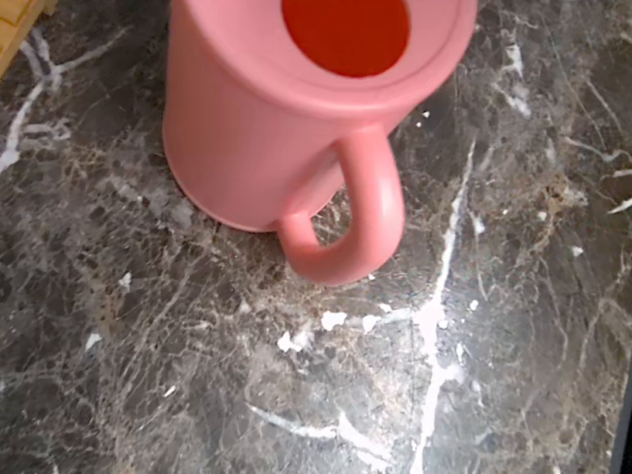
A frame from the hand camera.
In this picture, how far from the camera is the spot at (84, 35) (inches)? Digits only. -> 10.0
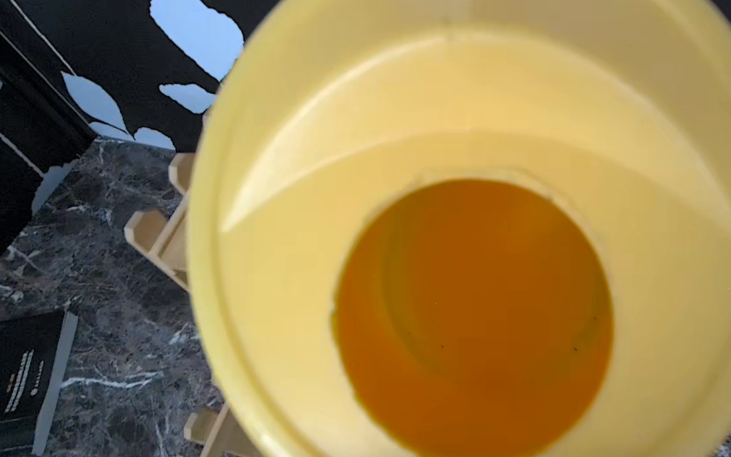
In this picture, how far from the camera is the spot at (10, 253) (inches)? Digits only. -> 26.8
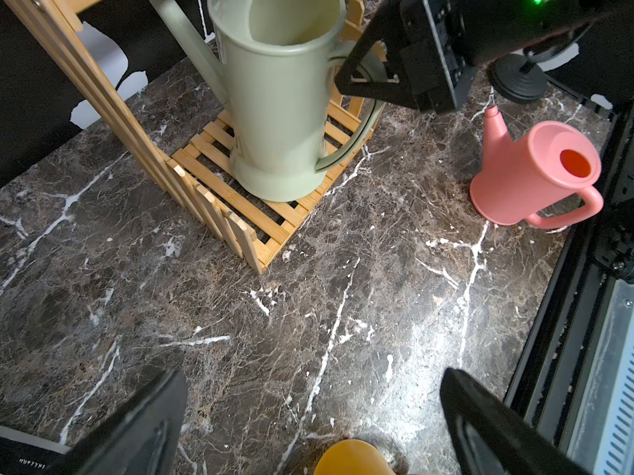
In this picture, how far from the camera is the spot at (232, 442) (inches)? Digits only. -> 12.2
